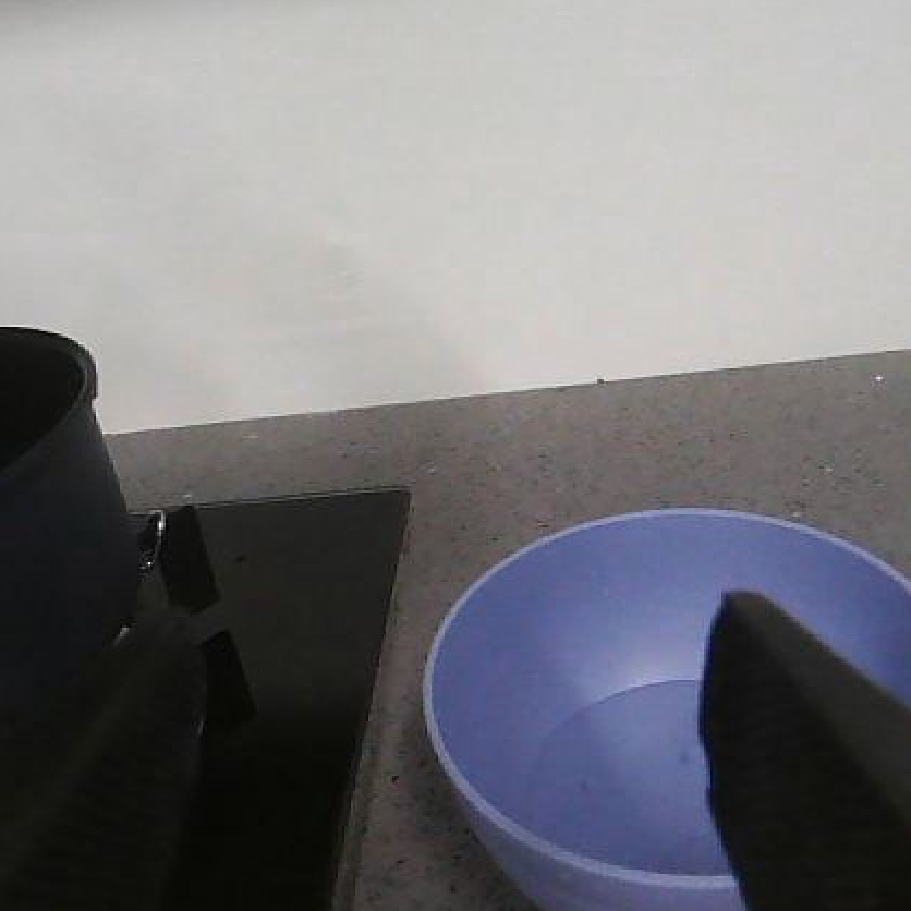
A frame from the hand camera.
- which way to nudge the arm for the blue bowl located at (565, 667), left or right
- I'm going with right.
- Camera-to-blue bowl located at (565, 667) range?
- Approximately 37.5 centimetres.
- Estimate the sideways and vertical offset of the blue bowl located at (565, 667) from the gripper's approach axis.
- You'd move 4.0 centimetres to the right and 15.4 centimetres down.
